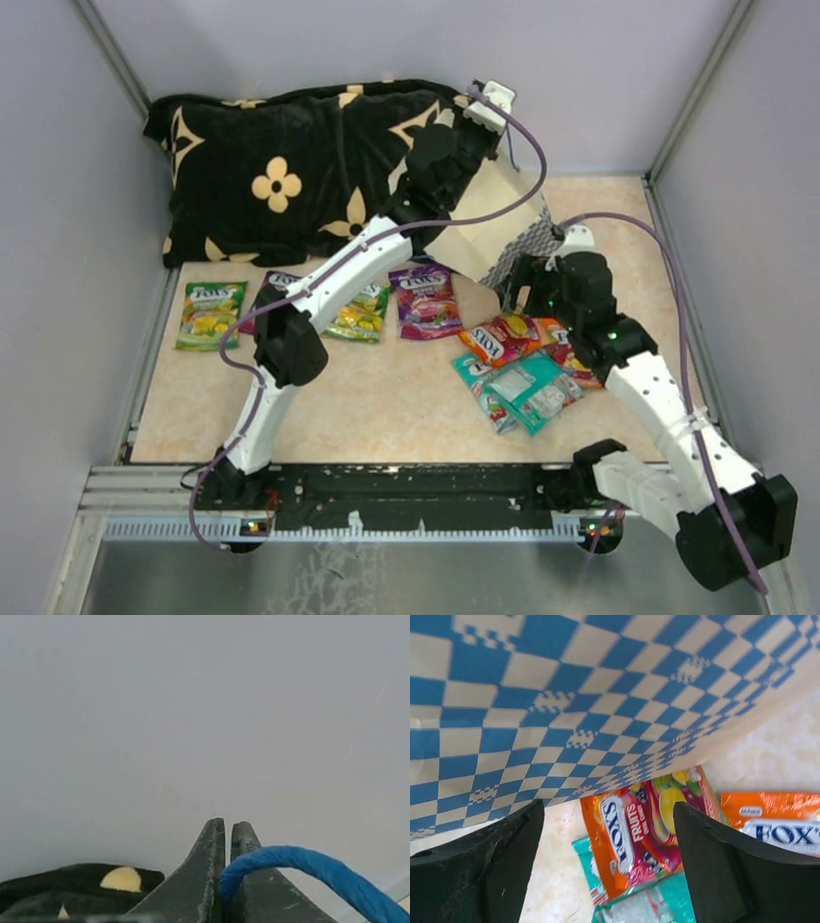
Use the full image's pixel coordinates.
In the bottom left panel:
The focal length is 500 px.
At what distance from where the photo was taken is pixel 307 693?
0.478 meters

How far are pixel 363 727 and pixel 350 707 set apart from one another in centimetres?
3.1

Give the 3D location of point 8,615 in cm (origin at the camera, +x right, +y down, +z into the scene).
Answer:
(-14.0, -10.9, 35.7)

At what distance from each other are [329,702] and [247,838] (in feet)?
1.282

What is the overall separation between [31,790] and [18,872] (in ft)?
0.259

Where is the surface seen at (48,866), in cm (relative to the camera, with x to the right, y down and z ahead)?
(-13.9, 8.7, 44.5)

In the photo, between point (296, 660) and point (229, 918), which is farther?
point (296, 660)

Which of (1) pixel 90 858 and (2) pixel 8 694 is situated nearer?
(2) pixel 8 694

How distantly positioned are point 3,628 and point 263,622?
212 millimetres

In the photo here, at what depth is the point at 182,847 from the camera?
49.3 centimetres

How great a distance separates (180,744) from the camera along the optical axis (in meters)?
0.449

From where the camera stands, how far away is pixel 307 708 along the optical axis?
1.593ft

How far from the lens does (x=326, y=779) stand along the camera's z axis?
0.530 metres

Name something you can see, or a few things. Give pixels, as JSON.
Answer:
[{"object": "blue cord", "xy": [323, 877]}]

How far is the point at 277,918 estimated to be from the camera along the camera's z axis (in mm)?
78

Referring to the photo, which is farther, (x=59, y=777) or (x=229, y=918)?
(x=59, y=777)

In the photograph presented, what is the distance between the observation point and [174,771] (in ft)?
1.498

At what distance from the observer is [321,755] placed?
1.691 feet
